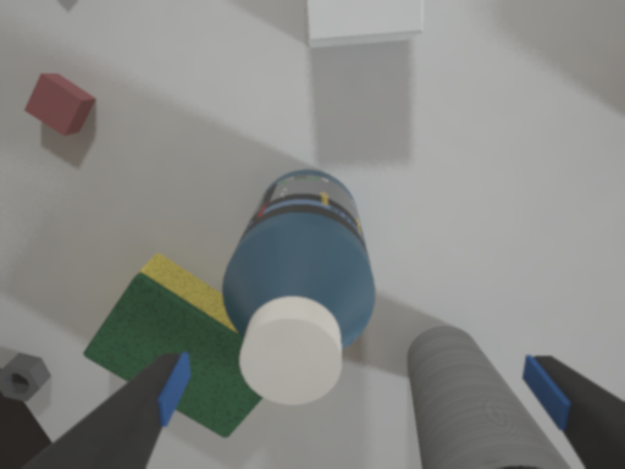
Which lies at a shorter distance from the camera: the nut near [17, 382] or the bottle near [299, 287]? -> The bottle is nearer.
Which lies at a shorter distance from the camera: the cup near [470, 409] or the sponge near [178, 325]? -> The cup is nearer.
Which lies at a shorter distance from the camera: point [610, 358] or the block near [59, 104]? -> The block near [59, 104] is nearer.
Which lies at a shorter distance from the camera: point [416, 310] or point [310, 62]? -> Point [310, 62] is nearer.
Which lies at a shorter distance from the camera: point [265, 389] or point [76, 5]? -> Point [265, 389] is nearer.
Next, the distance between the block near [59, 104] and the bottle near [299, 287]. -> ~6.7 in
